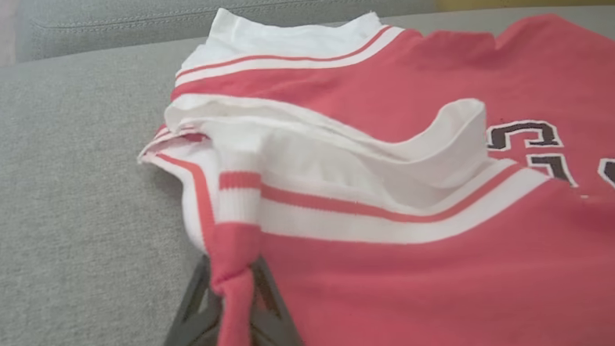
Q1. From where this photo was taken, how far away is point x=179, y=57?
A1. roughly 28.7 cm

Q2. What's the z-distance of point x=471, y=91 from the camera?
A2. roughly 25.8 cm

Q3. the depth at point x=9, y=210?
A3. roughly 15.6 cm

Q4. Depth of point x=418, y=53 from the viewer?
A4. roughly 27.4 cm

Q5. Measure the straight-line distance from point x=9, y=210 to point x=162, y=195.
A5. roughly 7.3 cm

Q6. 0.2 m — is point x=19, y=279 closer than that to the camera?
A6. yes

